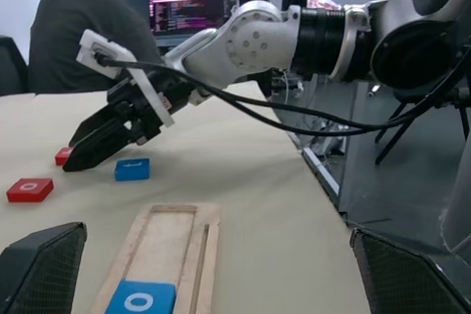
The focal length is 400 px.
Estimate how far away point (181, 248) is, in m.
0.24
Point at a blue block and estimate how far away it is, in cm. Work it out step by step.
Pixel: (140, 302)
Opposite edges: (113, 296), (172, 310)
Size in the image = sqrt((172 - 113)^2 + (310 - 296)^2) = 61 px
True size: about 3.0 cm
Depth = focal length * true size / size in the image = 400 * 3.0 / 61 = 19.7 cm
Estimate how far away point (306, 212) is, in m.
0.28
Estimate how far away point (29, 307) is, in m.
0.07
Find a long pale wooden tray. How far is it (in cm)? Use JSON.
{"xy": [171, 244], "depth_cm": 24.5}
